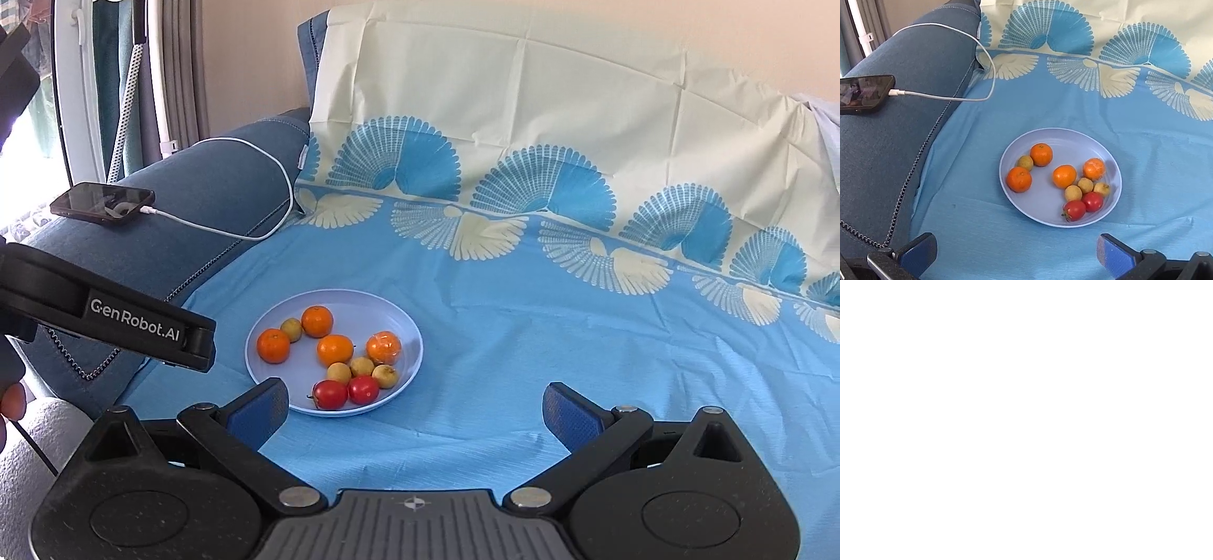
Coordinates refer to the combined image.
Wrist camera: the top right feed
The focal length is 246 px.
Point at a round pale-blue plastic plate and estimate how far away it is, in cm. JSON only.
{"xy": [1094, 144], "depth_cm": 41.6}
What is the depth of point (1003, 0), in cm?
51.5
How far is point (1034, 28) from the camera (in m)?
0.569
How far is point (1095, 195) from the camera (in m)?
0.348
